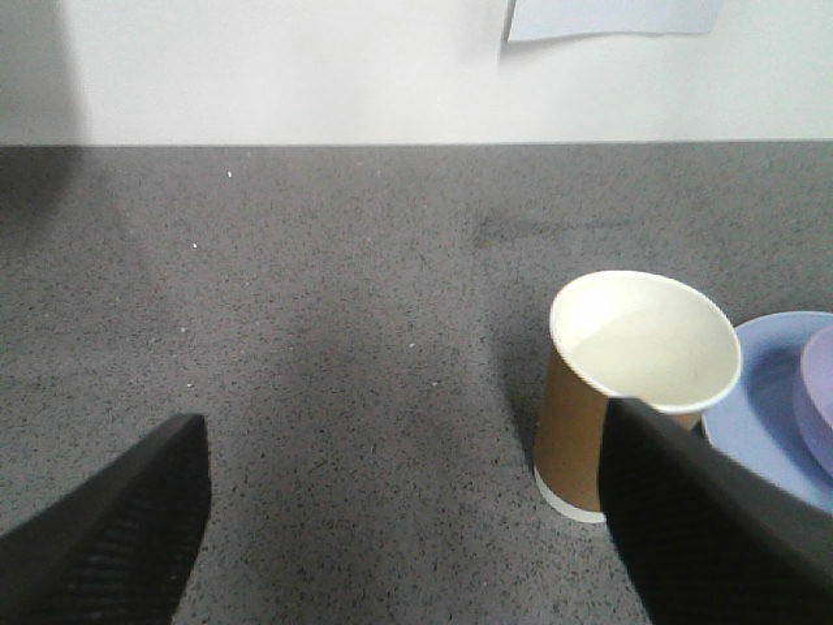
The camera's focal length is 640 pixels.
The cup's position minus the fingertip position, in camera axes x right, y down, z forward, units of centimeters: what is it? (12.9, -0.3, 22.6)
